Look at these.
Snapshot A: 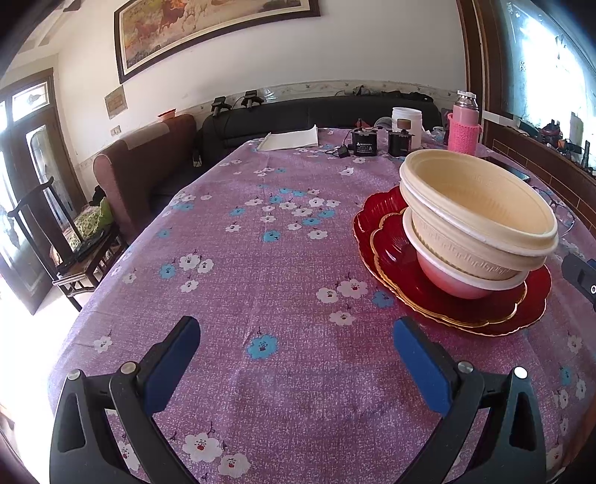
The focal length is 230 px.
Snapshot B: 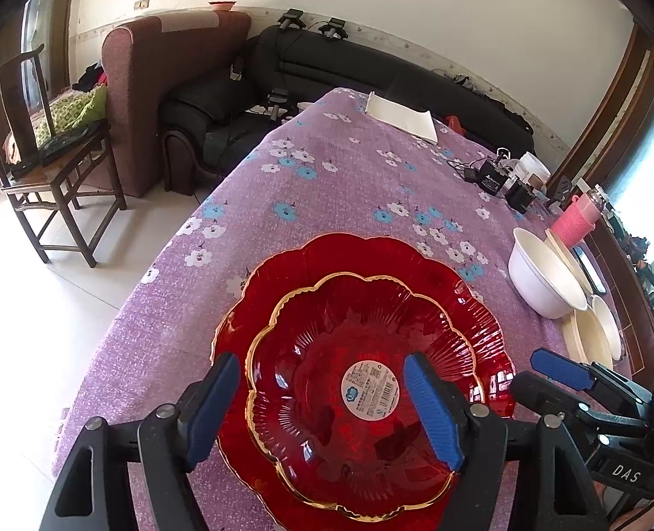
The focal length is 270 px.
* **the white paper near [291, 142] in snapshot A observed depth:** 24.7 in
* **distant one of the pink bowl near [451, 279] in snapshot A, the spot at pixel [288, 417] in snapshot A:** The pink bowl near [451, 279] in snapshot A
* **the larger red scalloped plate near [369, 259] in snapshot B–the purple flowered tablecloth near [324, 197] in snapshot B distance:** 4.5 in
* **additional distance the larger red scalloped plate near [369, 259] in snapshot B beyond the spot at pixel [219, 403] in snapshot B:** 4.5 in
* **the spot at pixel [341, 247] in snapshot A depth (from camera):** 9.5 in
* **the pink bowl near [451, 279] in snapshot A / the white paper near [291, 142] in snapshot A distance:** 24.1 in
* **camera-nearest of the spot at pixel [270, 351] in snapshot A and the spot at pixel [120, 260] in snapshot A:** The spot at pixel [270, 351] in snapshot A
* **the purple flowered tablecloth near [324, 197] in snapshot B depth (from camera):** 11.1 in
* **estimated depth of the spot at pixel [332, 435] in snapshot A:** 4.0 in
